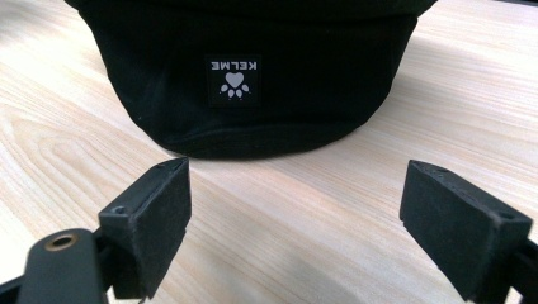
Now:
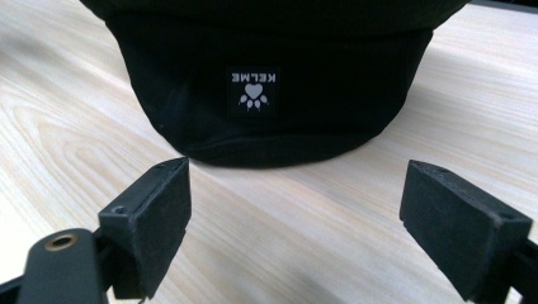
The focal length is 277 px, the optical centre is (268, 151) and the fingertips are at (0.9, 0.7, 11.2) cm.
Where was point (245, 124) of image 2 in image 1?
[227, 115]
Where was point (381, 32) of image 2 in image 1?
[363, 16]
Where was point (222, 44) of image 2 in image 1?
[199, 30]
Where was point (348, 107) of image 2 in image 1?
[332, 95]
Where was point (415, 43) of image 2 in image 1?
[399, 29]
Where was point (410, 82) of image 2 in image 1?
[395, 70]
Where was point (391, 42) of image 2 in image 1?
[374, 27]
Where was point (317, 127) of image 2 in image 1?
[302, 116]
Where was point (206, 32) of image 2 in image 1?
[181, 17]
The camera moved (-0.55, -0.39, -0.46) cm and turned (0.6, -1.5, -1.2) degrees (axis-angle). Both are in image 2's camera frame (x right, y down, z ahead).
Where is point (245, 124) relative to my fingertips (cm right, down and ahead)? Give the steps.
Same point in image 1: (227, 115)
Lens distortion: small
Without the rotation = (227, 115) rotated by (-0.6, 1.5, 1.2) degrees = (235, 117)
Shift in x = 235 - 245 = -10 px
Pixels from centre = 235 - 268 = -33 px
Depth = (focal length * move right - pixels from centre * move ahead) / shift = (277 * (-0.55) - (-33) * (-0.46)) / (-10) = (-152.35 - 15.18) / (-10) = -167.53 / (-10) = 16.8 cm
Right of the camera = (x - centre x) * depth / focal length = (245 - 268) * 16.8 / 277 = -1.4 cm
Down from the camera = (y - centre y) * depth / focal length = (124 - 151) * 16.8 / 277 = -1.6 cm
From the fingertips = (right, down, depth) - fingertips = (-1.4, -1.6, 16.8) - (0.9, 0.7, 11.2) = (-2.3, -2.3, 5.6) cm
Would the fingertips close on that exact spot? no
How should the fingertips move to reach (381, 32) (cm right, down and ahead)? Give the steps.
Same point in image 1: (363, 16)
Lens distortion: small
Without the rotation = (363, 16) rotated by (-0.6, 1.5, 1.2) degrees = (373, 20)
Shift in y = 20 - 32 = -12 px
Pixels from centre = 20 - 151 = -131 px
Depth = (focal length * move down - pixels from centre * move ahead) / shift = (277 * (-0.39) - (-131) * (-0.46)) / (-12) = (-108.03 - 60.26) / (-12) = -168.29 / (-12) = 14.0 cm
Right of the camera = (x - centre x) * depth / focal length = (381 - 268) * 14.0 / 277 = 5.7 cm
Down from the camera = (y - centre y) * depth / focal length = (32 - 151) * 14.0 / 277 = -6.0 cm
From the fingertips = (right, down, depth) - fingertips = (5.7, -6.0, 14.0) - (0.9, 0.7, 11.2) = (4.8, -6.7, 2.8) cm
Would the fingertips close on that exact spot? no
